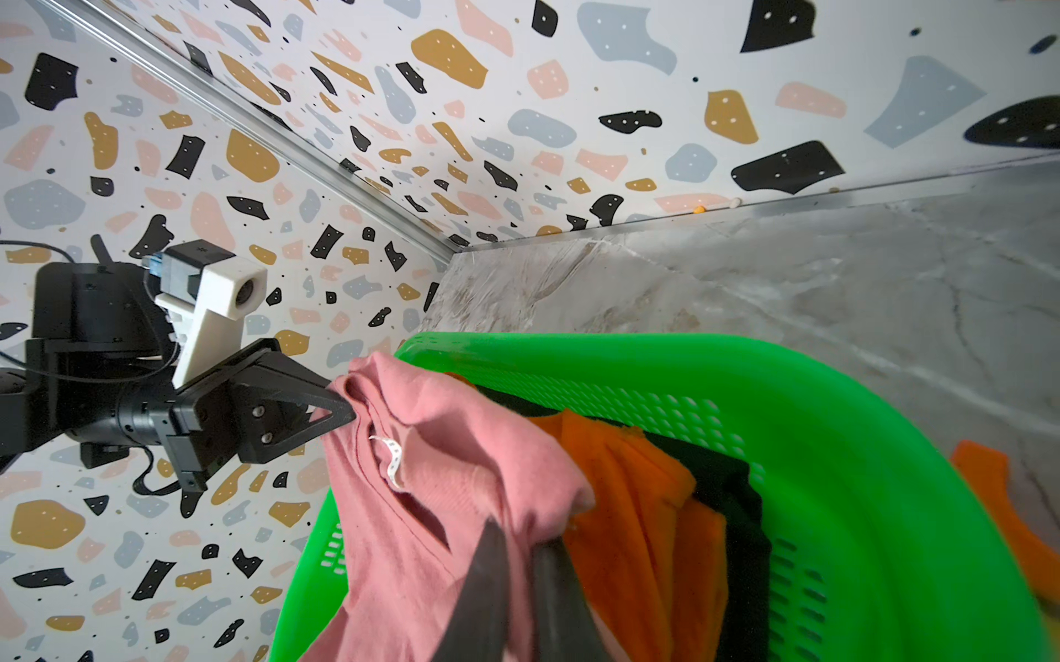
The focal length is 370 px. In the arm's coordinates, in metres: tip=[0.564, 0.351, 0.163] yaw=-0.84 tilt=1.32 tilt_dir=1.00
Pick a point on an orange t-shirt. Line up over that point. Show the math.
Orange t-shirt: pixel (649, 539)
Where the gripper would land: (703, 592)
Offset right in the image: about -0.004 m
Offset up in the image: about 0.014 m
Image right, in the arm's axes = (cos(yaw), sin(yaw)) = (cos(-0.84), sin(-0.84)) = (0.667, -0.745)
Image up, in the arm's axes = (-sin(yaw), cos(yaw)) = (0.745, 0.667)
Move = offset right * image right + offset up * image up = -0.004 * (0.667, -0.745) + 0.014 * (0.745, 0.667) = (0.008, 0.012) m
Goal = tip + move = (0.564, 0.351) + (0.008, 0.012) = (0.572, 0.363) m
Distance to move = sqrt(0.008^2 + 0.012^2) = 0.014 m
Lined up to begin with (within 0.02 m)? 0.014 < 0.02, so yes
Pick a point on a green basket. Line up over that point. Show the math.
Green basket: pixel (774, 405)
Where the gripper would land: (703, 592)
Offset right in the image: about 0.058 m
Offset up in the image: about 0.031 m
Image right, in the arm's axes = (cos(yaw), sin(yaw)) = (cos(-0.84), sin(-0.84)) = (0.667, -0.745)
Image up, in the arm's axes = (-sin(yaw), cos(yaw)) = (0.745, 0.667)
Move = offset right * image right + offset up * image up = 0.058 * (0.667, -0.745) + 0.031 * (0.745, 0.667) = (0.062, -0.023) m
Goal = tip + move = (0.564, 0.351) + (0.062, -0.023) = (0.626, 0.328) m
Distance to move = sqrt(0.062^2 + (-0.023)^2) = 0.066 m
Lined up to begin with (within 0.02 m)? 0.066 >= 0.02, so no
